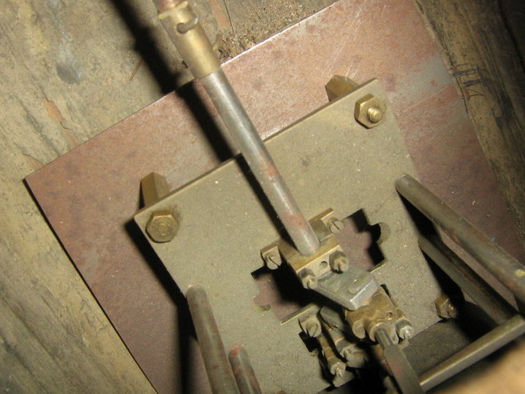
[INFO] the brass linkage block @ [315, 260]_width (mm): 37
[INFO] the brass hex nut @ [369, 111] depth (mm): 346
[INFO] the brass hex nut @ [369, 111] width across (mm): 15
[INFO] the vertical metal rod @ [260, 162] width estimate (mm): 10
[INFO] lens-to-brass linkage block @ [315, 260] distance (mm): 342
